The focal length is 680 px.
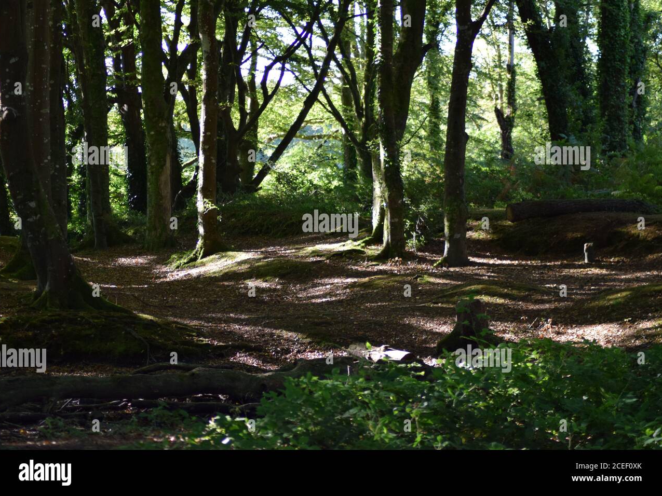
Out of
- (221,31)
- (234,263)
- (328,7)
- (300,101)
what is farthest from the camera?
(300,101)

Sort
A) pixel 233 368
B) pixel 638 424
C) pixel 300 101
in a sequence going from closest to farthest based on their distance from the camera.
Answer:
pixel 638 424 → pixel 233 368 → pixel 300 101

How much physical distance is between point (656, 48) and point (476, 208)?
27.2 meters

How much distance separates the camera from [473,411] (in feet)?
17.0

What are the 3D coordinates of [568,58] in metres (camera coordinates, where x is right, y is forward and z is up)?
(8.36, 23.88, 6.69)

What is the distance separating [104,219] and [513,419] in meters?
17.9

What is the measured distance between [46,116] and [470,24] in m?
8.05

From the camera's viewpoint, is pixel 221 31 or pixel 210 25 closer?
pixel 210 25

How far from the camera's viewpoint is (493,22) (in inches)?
868

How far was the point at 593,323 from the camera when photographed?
961 centimetres

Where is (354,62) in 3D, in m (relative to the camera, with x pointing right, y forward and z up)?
(1.01, 29.28, 8.04)

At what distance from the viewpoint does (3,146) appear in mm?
8526

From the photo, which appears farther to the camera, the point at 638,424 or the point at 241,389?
the point at 241,389

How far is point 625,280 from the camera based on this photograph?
11.9m

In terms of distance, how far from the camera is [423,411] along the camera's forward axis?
4716 millimetres

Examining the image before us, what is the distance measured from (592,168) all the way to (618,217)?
5.10 meters

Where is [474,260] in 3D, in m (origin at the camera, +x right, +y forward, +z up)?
(3.11, 14.65, -0.28)

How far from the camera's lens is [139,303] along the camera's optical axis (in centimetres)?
1174

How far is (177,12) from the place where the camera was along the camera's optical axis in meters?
22.9

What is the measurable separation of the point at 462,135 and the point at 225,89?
12.5 metres

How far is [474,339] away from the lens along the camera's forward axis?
7.12 metres

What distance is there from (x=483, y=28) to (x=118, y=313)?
2227cm
